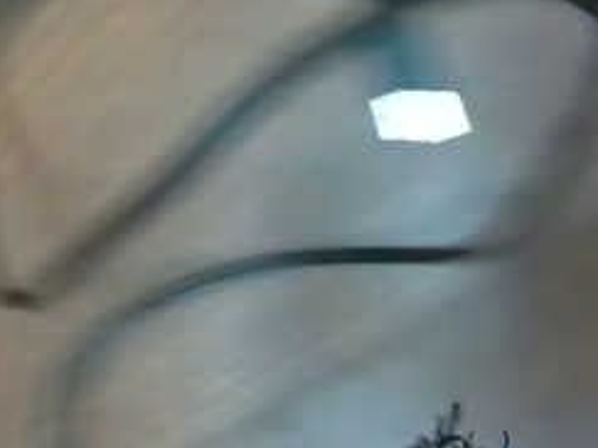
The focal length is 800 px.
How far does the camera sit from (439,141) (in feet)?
0.803

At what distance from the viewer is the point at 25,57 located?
27.4 cm

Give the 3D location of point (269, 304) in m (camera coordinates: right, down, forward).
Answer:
(-0.010, 0.025, 0.255)

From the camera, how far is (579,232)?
0.777 ft

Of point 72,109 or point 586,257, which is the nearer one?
point 586,257

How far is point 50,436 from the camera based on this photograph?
271mm

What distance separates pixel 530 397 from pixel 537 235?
0.045m

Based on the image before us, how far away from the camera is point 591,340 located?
23.6 cm

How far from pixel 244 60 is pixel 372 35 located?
0.040 metres

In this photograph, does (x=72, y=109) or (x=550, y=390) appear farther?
(x=72, y=109)

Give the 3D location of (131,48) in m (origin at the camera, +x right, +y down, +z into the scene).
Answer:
(-0.057, -0.060, 0.266)

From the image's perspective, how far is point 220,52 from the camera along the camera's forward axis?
0.849 ft

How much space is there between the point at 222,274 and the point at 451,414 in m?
0.079

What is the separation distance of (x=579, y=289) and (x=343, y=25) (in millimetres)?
101

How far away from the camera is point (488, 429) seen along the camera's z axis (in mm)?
241

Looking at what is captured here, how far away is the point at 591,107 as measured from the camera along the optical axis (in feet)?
0.776

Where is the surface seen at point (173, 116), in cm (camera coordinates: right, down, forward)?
(-4.2, -3.6, 26.2)

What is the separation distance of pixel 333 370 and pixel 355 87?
86 millimetres

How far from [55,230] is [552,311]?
6.22 inches

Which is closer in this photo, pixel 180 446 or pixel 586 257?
pixel 586 257

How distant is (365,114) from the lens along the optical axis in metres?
0.249
